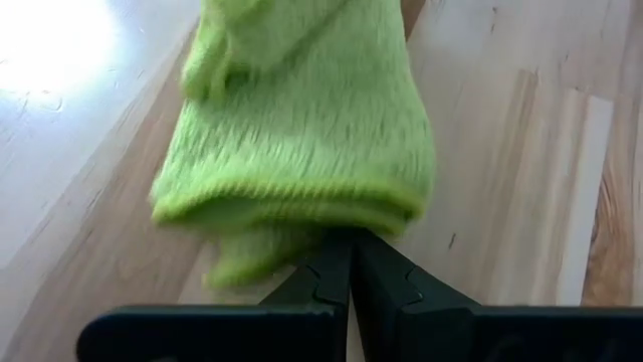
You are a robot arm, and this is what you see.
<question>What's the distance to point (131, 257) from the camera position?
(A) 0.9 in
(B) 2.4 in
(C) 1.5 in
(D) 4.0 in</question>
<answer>(D) 4.0 in</answer>
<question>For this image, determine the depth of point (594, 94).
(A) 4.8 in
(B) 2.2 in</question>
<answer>(A) 4.8 in</answer>
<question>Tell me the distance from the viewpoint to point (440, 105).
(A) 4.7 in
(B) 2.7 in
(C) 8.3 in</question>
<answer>(A) 4.7 in</answer>
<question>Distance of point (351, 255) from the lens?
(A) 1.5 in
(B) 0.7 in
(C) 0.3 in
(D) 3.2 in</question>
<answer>(D) 3.2 in</answer>
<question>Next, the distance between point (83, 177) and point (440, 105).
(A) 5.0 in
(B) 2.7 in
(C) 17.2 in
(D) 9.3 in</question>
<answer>(A) 5.0 in</answer>
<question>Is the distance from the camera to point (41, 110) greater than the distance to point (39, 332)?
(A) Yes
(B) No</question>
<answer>(A) Yes</answer>
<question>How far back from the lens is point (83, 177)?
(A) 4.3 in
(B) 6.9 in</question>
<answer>(A) 4.3 in</answer>
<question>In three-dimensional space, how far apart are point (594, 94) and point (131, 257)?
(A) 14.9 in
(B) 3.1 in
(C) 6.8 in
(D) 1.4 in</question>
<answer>(C) 6.8 in</answer>
